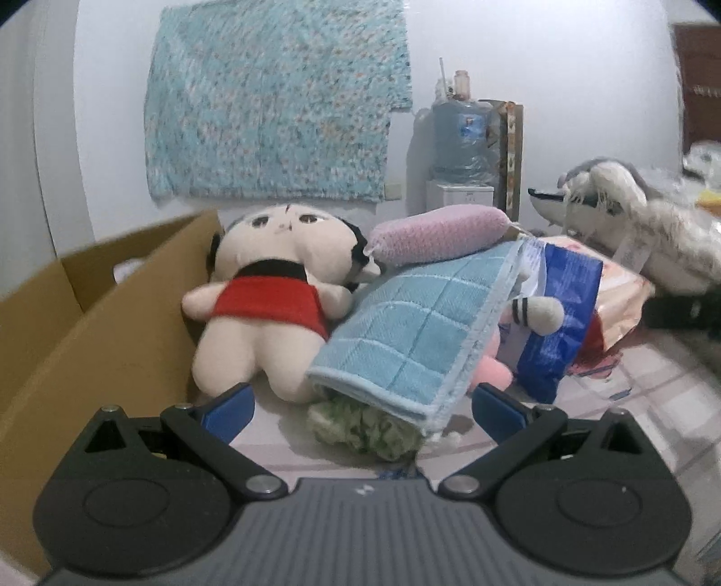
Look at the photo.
Prompt: How far is the cardboard box at column 90, row 325 from me, looking through this camera? [mm]
Response: Roughly 162 millimeters

Prompt: What depth would a depth sensor at the camera report for the spot at pixel column 283, row 428? [mm]
Response: Roughly 226 millimeters

Prompt: What is the Euclidean distance between the plush doll at column 266, row 302 and the blue quilted cloth at column 415, row 334? [mm]
Response: Roughly 130 millimeters

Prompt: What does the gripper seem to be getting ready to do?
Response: It seems to be getting ready to pick up items from a pile of soft things beside an open box.

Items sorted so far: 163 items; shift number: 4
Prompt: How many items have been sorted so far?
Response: 163 items

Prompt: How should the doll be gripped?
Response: Gently, around its soft body

Prompt: Is the patterned blue cloth at column 275, row 99 further away from the camera than the pink knitted roll at column 442, row 232?
Response: Yes

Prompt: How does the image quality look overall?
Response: Slightly soft and grainy, with dim indoor light

